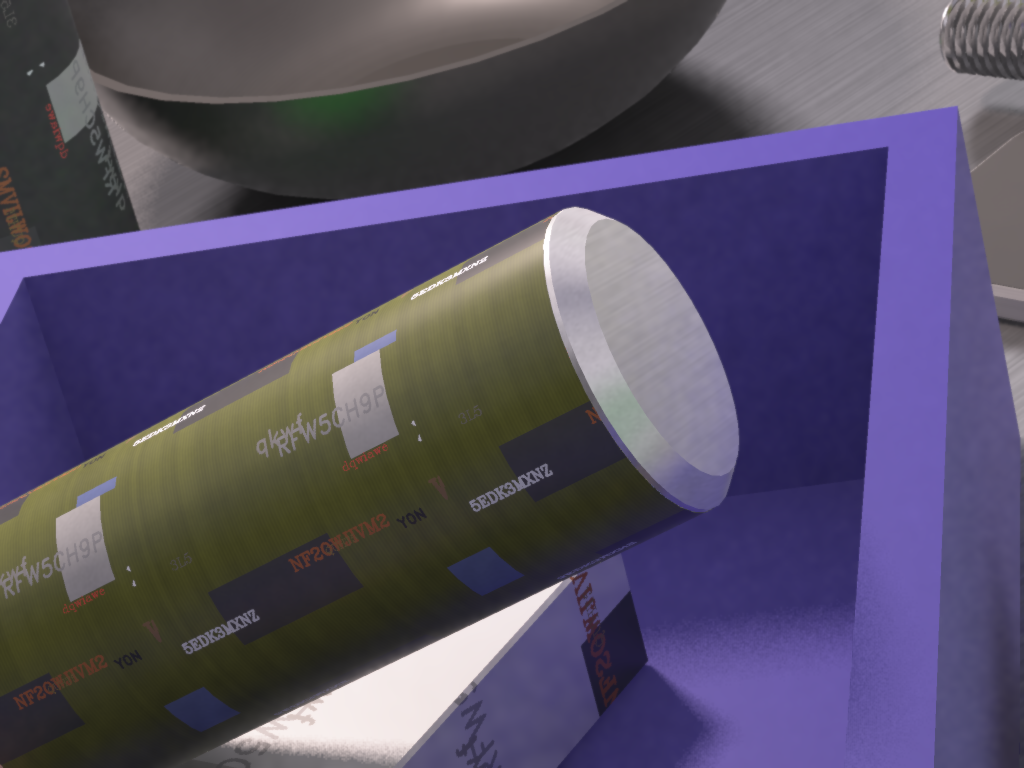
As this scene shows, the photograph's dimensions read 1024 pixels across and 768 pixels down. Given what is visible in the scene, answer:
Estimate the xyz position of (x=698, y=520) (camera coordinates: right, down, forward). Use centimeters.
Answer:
(3.7, 2.7, 71.1)

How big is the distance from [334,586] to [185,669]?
31 millimetres

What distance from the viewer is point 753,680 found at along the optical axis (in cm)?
65.8

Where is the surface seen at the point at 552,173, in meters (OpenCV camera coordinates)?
(0.008, -0.041, 0.695)

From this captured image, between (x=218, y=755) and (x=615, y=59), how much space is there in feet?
0.854

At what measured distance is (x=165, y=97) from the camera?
2.730ft

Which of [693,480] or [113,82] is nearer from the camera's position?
[693,480]

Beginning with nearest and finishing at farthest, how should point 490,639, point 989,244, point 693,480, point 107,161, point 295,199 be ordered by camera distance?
point 693,480 → point 490,639 → point 989,244 → point 107,161 → point 295,199

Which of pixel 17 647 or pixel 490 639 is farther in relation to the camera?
pixel 490 639

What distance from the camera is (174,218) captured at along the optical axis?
35.41 inches

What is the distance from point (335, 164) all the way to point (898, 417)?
27.3 cm

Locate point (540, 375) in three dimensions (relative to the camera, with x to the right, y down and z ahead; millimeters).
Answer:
(4, -1, 544)

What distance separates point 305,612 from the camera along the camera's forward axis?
0.567m

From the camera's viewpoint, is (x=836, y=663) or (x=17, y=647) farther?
(x=836, y=663)

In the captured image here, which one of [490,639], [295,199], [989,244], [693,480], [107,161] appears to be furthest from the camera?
[295,199]

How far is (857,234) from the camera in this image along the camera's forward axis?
682mm

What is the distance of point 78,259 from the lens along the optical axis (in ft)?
2.334

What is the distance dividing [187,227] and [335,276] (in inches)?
1.33

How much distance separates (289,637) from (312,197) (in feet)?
0.990

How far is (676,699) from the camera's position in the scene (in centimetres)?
65.8

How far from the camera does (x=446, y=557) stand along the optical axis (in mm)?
559

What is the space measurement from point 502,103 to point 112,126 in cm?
17.6

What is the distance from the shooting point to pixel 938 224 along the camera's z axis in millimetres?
640
